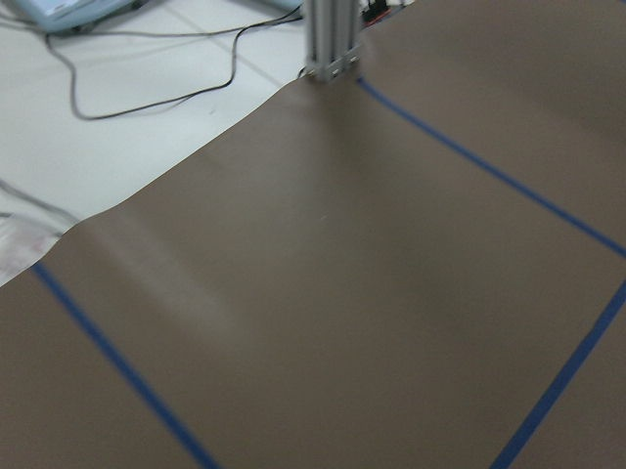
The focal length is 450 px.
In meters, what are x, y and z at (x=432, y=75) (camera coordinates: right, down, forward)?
(0.141, -0.190, 0.536)

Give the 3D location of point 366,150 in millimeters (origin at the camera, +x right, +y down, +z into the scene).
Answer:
(57, -91, 482)

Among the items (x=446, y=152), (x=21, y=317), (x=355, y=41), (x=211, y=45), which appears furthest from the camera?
(x=211, y=45)

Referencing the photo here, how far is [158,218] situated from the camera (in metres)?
0.443

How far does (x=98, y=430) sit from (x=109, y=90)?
0.473m

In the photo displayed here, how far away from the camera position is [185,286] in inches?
16.03

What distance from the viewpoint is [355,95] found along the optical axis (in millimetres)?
521

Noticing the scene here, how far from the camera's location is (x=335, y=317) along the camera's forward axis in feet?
1.298

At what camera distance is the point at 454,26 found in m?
0.579

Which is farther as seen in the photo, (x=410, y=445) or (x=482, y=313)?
(x=482, y=313)

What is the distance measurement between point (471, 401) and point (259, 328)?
18.3 centimetres

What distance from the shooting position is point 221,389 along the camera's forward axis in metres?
0.367

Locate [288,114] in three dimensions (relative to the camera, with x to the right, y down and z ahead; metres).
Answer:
(-0.028, -0.136, 0.506)

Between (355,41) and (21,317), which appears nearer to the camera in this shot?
(21,317)

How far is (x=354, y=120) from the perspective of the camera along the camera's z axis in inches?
19.77

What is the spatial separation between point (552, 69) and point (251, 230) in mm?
411

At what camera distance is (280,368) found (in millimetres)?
375

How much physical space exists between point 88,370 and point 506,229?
39.5cm

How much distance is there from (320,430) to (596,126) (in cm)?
43.8

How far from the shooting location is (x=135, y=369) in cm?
37.3

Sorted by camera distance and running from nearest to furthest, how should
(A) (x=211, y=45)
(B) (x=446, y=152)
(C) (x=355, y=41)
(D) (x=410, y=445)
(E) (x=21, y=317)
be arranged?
(D) (x=410, y=445), (E) (x=21, y=317), (B) (x=446, y=152), (C) (x=355, y=41), (A) (x=211, y=45)

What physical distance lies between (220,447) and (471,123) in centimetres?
40.8

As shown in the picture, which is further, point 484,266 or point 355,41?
point 355,41
